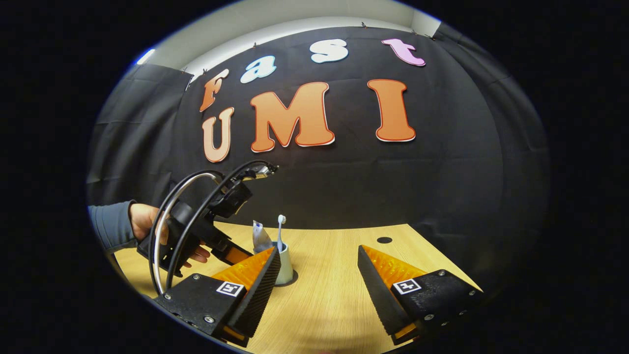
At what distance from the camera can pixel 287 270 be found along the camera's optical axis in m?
0.303

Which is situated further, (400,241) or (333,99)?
(333,99)

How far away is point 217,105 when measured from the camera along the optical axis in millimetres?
671

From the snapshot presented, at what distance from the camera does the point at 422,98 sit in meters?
0.442

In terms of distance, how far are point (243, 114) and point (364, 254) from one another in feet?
2.536

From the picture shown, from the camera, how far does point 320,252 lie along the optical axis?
1.449 ft

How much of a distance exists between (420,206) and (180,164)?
139.7cm

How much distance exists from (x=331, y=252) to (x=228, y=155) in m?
0.661

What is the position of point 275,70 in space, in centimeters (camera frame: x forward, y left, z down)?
(57.4, 19.5, -61.6)

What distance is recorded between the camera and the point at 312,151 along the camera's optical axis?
586 mm

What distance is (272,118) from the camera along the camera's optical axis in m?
0.596

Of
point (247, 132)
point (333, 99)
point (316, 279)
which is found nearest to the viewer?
point (316, 279)

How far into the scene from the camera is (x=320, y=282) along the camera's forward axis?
0.294 m

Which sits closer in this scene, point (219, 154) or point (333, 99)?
point (333, 99)

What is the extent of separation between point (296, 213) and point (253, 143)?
0.390 meters

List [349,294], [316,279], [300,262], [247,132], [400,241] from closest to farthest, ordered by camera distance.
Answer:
[349,294], [316,279], [300,262], [400,241], [247,132]

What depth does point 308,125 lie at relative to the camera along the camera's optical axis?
0.569 meters

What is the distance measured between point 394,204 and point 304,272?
17.12 inches

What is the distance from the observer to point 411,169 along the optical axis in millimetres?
516

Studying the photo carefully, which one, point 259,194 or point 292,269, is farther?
point 259,194

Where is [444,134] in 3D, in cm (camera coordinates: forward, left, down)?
(44.7, -52.0, -21.0)

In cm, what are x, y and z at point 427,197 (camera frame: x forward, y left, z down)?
(51.9, -45.5, 7.7)

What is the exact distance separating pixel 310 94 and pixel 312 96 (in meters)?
0.017
